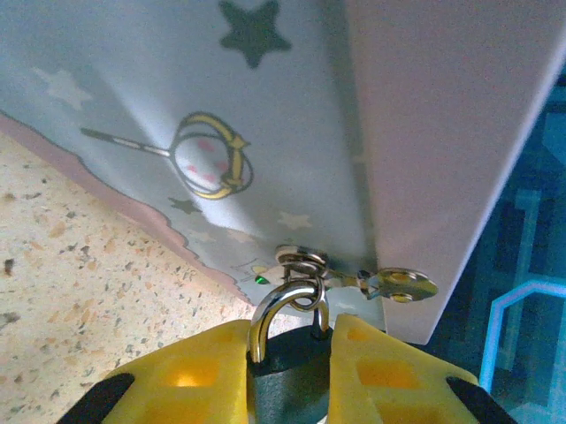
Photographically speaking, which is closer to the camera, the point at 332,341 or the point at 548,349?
the point at 332,341

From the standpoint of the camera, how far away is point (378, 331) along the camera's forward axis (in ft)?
0.262

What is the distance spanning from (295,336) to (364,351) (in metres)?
0.024

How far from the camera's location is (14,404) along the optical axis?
0.079 meters

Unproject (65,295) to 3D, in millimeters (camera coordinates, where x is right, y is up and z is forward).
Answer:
(-55, -21, 87)

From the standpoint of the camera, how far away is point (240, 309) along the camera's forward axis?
17.5 cm

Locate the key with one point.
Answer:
(400, 284)

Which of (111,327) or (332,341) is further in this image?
(111,327)

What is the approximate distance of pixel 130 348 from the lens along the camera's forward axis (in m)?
0.109

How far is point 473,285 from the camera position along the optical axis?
0.585 m

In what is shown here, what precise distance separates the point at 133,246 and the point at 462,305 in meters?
0.621

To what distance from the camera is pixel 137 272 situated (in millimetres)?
107

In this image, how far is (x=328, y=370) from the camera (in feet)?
0.266

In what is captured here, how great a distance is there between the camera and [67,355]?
0.089 metres

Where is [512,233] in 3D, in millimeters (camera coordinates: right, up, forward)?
(383, -37, 569)

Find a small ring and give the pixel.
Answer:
[320, 294]

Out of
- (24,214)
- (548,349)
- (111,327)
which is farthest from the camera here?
(548,349)

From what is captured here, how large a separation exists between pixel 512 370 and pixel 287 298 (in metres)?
0.647

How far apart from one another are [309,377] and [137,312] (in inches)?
2.35

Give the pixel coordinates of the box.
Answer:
(177,106)
